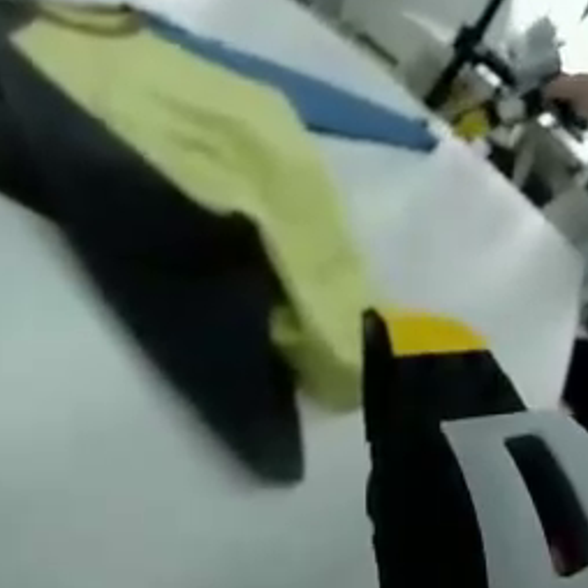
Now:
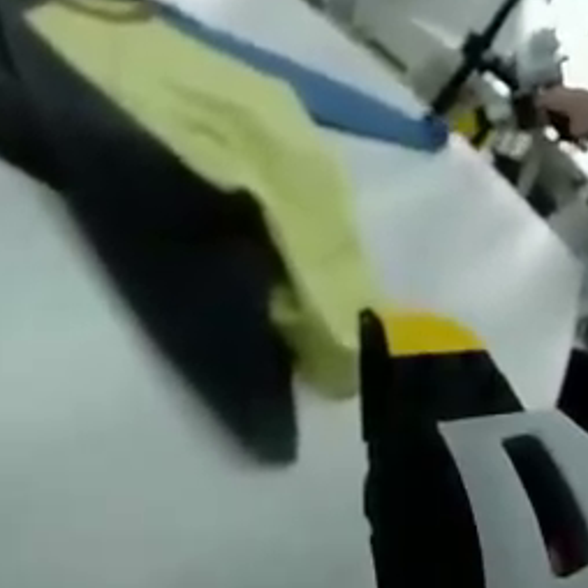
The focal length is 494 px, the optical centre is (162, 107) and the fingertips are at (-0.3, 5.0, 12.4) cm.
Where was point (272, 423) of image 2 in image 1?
[276, 444]
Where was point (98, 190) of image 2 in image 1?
[90, 215]
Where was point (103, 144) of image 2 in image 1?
[94, 169]
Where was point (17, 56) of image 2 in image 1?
[4, 80]
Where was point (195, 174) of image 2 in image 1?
[189, 197]
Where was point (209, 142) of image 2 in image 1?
[202, 159]
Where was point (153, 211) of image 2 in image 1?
[148, 237]
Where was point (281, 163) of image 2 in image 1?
[274, 176]
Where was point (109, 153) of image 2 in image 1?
[101, 177]
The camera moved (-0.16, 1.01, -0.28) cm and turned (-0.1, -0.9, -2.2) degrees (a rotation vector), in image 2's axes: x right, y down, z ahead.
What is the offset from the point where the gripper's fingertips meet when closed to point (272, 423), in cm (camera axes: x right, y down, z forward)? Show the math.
Same point in image 1: (276, 444)
Lens distortion: too large to triangulate
Depth: about 18.0 cm
Right of the camera: about 4.8 cm
Down from the camera: about 13.9 cm
Offset = (right, down, depth) - fingertips = (4.8, 13.9, 18.0) - (-0.3, 5.0, 12.4) = (5.1, 8.9, 5.6) cm
Between the fingers? no
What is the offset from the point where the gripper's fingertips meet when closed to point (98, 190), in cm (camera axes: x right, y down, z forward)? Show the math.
Same point in image 1: (90, 215)
Lens distortion: small
With the camera's turn undone = (90, 215) rotated by (0.1, 0.9, 2.2) degrees = (94, 211)
Disparity in y = 211 - 190 = 21 px
Pixels from centre = 211 - 107 = 104 px
Depth = (focal length * move down - pixels from centre * move ahead) / disparity = (494 * 1.01 - 104 * (-0.28)) / 21 = (498.94 - (-29.12)) / 21 = 528.06 / 21 = 25.1 cm
Right of the camera = (x - centre x) * depth / focal length = (98 - 162) * 25.1 / 494 = -3.3 cm
Down from the camera = (y - centre y) * depth / focal length = (190 - 107) * 25.1 / 494 = 4.2 cm
Offset = (right, down, depth) - fingertips = (-3.3, 4.2, 25.1) - (-0.3, 5.0, 12.4) = (-3.0, -0.8, 12.7) cm
Between the fingers? no
